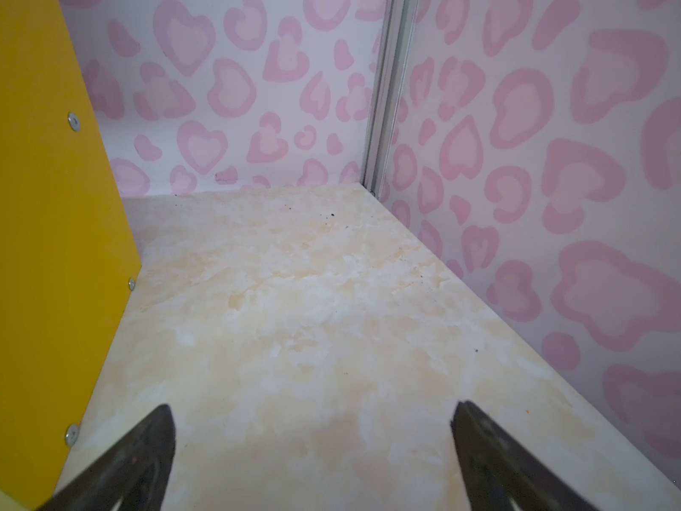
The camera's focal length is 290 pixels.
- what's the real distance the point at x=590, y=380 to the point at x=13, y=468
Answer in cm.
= 41.0
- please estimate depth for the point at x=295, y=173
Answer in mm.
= 511
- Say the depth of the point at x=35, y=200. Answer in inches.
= 5.3
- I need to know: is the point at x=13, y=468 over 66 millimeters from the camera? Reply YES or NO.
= YES.
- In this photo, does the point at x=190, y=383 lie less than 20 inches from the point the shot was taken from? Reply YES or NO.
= YES.
